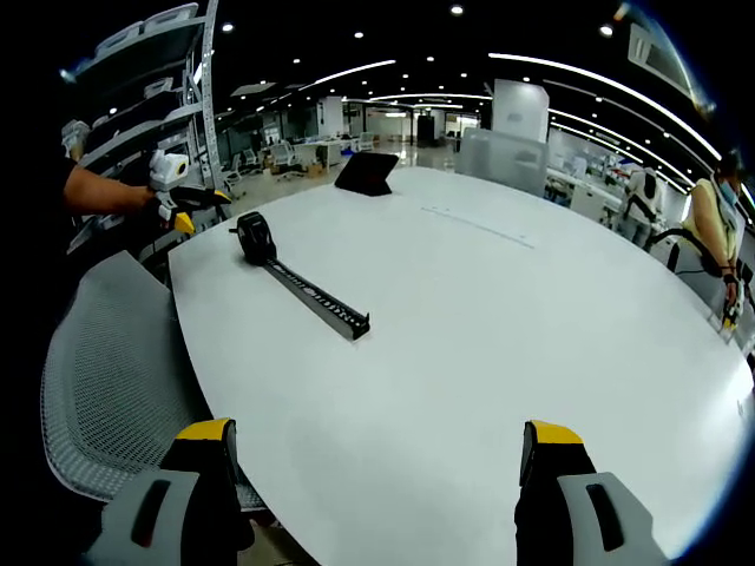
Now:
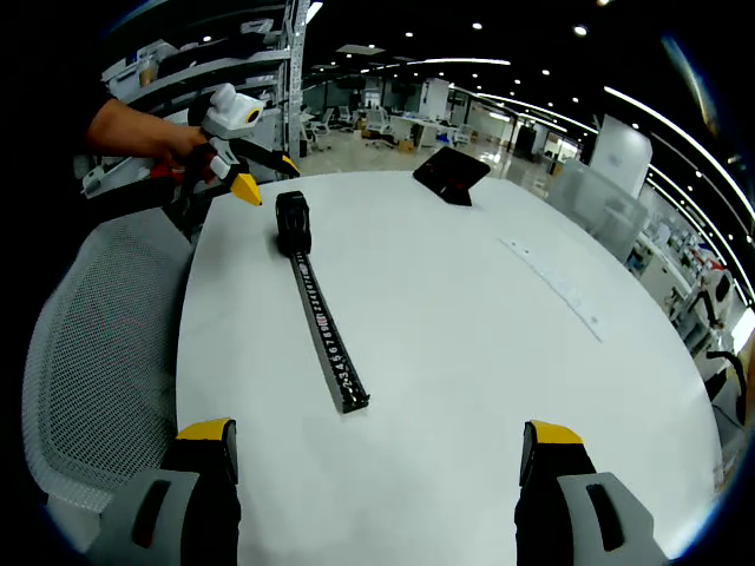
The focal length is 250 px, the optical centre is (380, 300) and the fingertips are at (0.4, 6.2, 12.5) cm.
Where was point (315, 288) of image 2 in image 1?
[294, 276]
